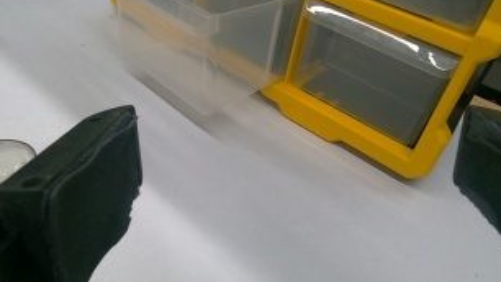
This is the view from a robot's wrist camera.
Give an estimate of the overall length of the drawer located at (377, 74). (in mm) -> I'd guess 110 mm.
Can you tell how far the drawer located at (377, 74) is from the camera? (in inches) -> Around 10.5 in.
